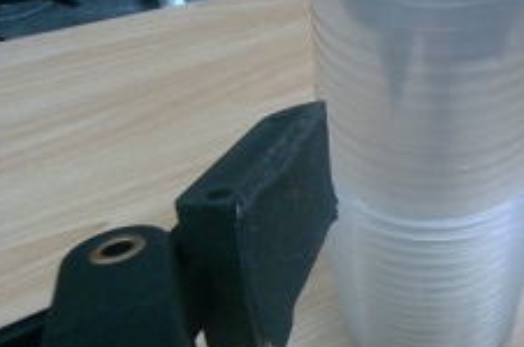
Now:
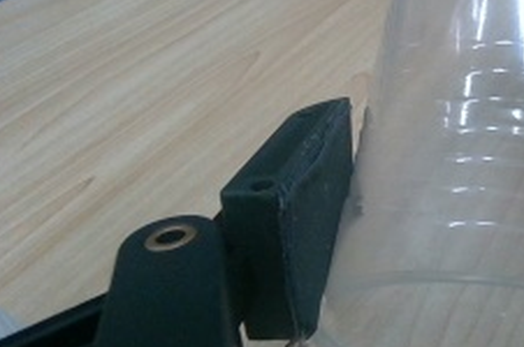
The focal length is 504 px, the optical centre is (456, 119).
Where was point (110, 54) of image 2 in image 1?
hidden
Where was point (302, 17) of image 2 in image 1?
out of view
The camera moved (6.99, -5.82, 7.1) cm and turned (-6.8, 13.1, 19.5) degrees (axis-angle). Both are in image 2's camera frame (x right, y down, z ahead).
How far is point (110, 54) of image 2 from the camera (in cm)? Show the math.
In image 1: hidden, so can't triangulate
Depth by eye ≈ 28.0 cm
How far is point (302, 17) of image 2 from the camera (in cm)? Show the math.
In image 1: out of view, so can't triangulate
Depth by eye ≈ 29.7 cm
